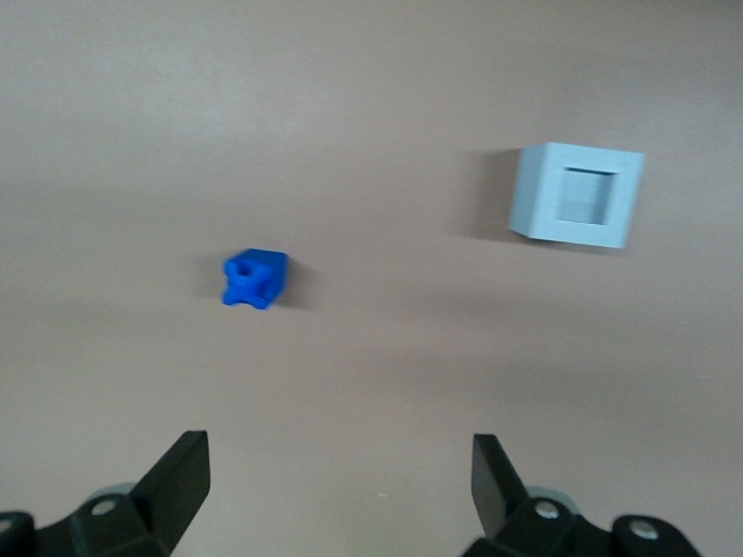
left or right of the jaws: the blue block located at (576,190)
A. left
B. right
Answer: B
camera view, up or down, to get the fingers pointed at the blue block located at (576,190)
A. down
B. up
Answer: B
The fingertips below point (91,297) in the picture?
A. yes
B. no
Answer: A
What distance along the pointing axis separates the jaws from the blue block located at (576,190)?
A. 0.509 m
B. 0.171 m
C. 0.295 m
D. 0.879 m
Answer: C
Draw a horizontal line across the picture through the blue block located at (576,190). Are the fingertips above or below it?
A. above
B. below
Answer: B
